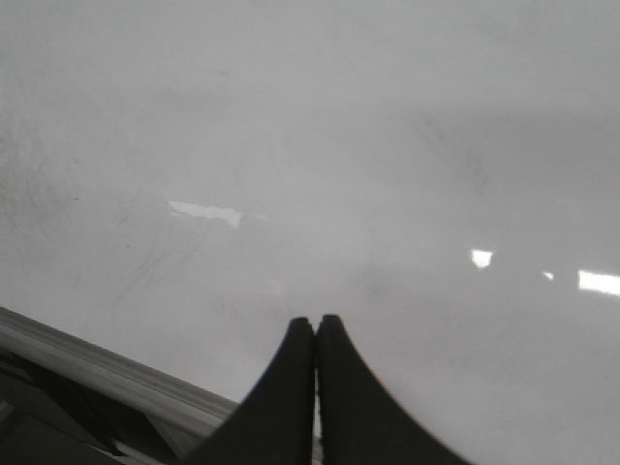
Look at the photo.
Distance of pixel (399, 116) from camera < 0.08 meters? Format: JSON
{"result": false}
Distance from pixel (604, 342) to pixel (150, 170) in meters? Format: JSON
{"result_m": 0.197}
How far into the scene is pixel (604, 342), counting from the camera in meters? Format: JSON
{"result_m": 0.153}
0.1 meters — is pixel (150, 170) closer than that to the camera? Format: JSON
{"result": false}
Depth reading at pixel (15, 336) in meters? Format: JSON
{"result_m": 0.258}
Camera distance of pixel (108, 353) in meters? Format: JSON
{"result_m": 0.239}
